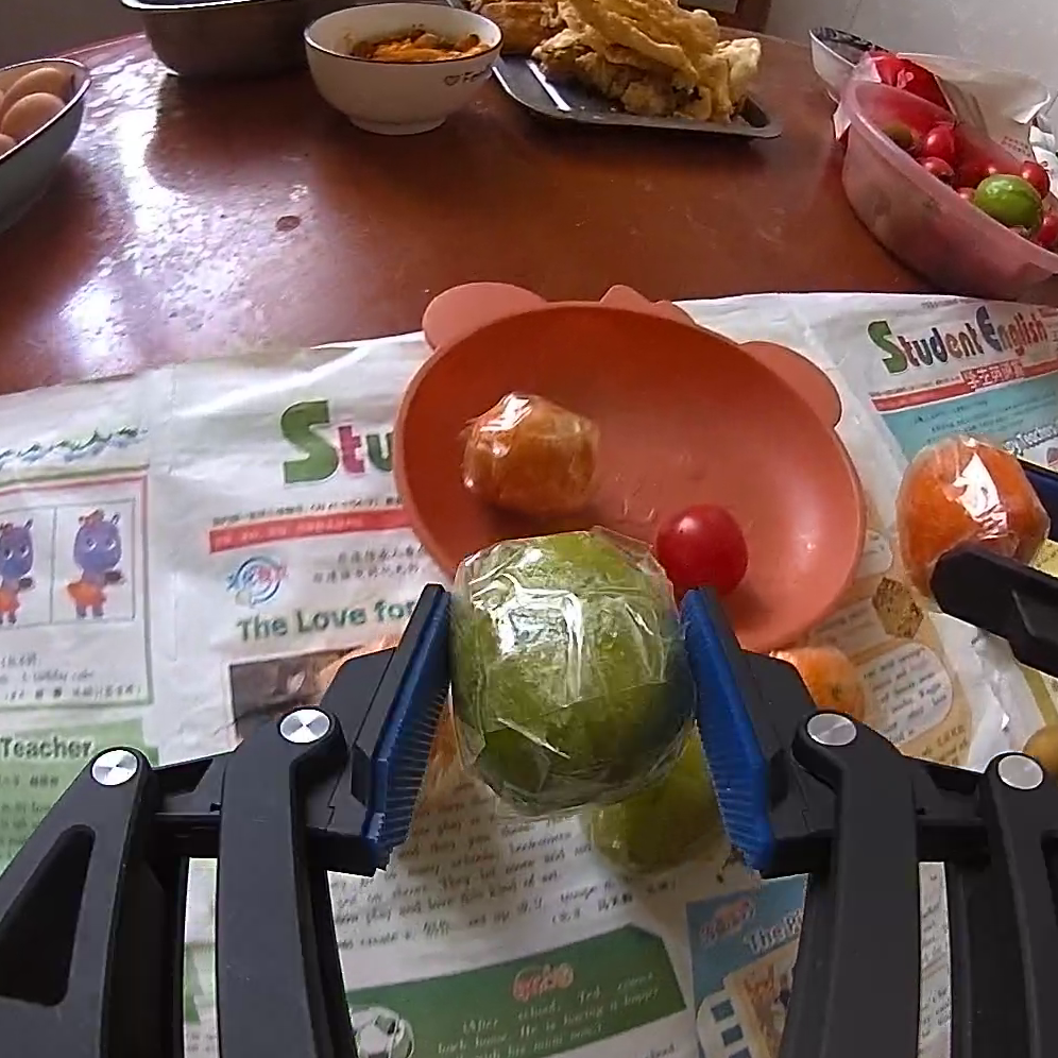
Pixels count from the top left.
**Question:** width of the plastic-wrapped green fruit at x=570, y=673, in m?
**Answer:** 0.039 m

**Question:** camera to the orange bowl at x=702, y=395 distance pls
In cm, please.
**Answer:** 24.8 cm

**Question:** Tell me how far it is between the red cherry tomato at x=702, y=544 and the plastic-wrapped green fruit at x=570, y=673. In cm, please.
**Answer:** 10.4 cm

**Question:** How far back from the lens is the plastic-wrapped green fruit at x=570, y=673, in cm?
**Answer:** 9.6 cm

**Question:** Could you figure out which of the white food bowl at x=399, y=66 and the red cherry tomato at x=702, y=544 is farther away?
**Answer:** the white food bowl

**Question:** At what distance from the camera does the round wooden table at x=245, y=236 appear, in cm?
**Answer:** 27.0 cm

